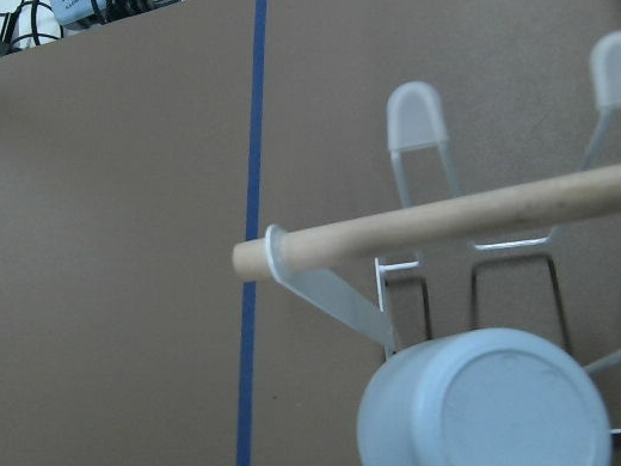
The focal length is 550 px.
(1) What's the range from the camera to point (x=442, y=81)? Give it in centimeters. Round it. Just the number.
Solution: 38
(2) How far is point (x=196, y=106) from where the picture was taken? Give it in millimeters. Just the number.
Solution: 459
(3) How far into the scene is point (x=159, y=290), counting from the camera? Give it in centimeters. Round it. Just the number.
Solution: 42
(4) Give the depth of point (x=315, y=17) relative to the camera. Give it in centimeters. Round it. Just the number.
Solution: 44
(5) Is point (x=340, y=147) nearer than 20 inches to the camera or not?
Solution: Yep
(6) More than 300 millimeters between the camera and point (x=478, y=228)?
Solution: Nope
